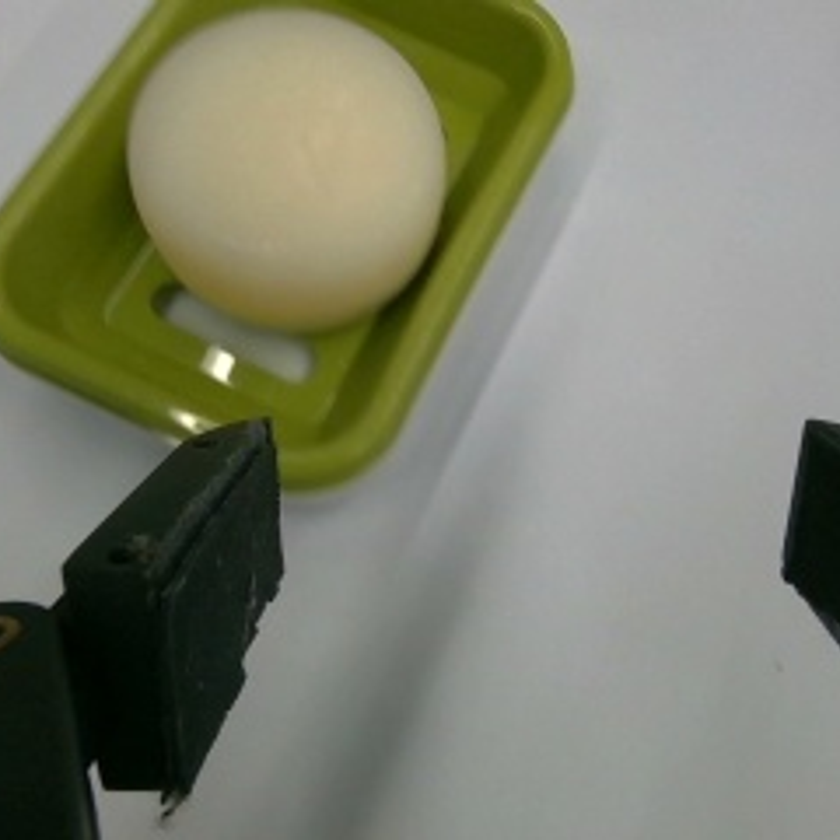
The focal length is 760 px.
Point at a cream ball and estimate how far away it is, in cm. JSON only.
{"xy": [288, 166], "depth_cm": 15.3}
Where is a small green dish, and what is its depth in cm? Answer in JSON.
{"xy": [57, 323], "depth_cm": 16.6}
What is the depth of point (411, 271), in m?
0.17
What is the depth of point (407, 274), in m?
0.17
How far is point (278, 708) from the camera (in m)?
0.17
